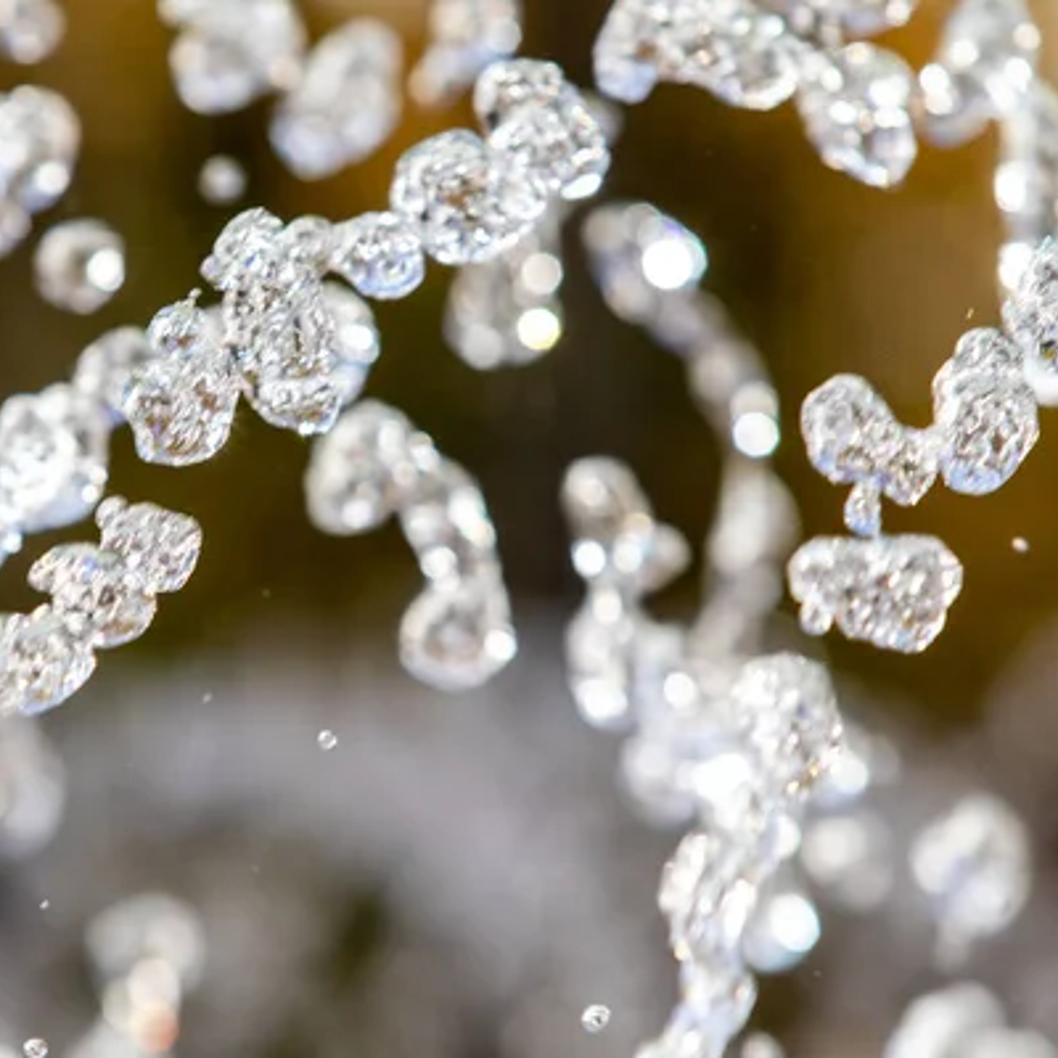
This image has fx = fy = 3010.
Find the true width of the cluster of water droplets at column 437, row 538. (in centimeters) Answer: 1.1 centimeters
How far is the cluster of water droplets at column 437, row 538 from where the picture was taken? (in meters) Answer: 0.211 meters
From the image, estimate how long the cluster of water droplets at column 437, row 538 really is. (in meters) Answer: 0.021 meters
